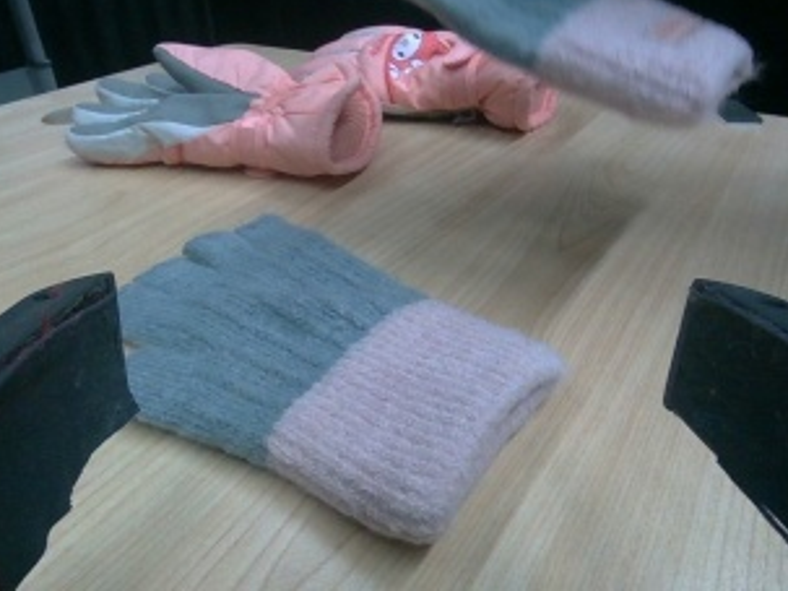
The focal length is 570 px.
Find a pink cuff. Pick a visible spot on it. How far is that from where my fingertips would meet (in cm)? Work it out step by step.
Where the fingertips would meet: at (391, 316), depth ≈ 11.4 cm
Pink cuff: at (417, 412), depth ≈ 15.1 cm
Ahead = object depth - fingertip depth = 15.1 - 11.4 = 3.7 cm
Right of the fingertips ≈ 1.0 cm
Down from the fingertips ≈ 2.8 cm
Total distance = √(ahead² + right² + down²) = √(3.7² + 1.0² + 2.8²) = 4.7 cm
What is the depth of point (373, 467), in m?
0.14
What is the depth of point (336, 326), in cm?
18.9
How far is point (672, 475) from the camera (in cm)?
15.2
